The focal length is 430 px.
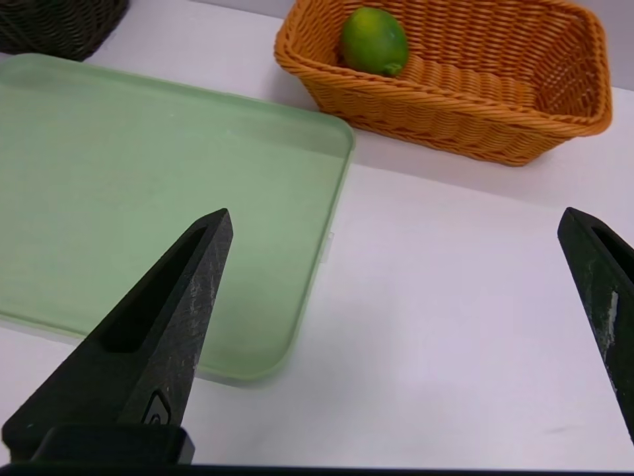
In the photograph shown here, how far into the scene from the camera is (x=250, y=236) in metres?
0.373

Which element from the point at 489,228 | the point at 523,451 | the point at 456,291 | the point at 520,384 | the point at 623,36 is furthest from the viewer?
the point at 623,36

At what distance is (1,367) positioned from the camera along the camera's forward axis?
12.60 inches

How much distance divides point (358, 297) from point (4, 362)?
0.258 meters

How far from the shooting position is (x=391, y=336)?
326 millimetres

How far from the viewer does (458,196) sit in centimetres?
39.6

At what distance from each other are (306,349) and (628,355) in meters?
0.260

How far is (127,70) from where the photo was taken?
0.491 m

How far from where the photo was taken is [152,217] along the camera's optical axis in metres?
0.384

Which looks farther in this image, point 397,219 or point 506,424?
point 397,219

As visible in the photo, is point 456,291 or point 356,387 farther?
point 456,291

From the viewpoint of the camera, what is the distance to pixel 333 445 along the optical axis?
0.287m

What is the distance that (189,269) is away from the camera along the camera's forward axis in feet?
0.310

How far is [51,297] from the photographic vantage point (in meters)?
0.345

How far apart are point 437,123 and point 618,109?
9.99 inches

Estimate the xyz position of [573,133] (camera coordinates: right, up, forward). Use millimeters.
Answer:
(205, 84, 325)

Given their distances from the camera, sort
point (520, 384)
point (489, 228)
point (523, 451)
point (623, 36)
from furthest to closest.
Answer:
1. point (623, 36)
2. point (489, 228)
3. point (520, 384)
4. point (523, 451)

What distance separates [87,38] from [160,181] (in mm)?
212

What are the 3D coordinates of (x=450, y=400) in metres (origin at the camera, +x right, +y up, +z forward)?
(0.097, -0.117, 0.300)

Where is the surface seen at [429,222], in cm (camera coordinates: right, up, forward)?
(10.2, 1.4, 38.1)

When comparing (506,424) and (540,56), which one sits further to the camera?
(540,56)

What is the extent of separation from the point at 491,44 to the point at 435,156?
15.4cm

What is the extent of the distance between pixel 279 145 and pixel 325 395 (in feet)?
0.794
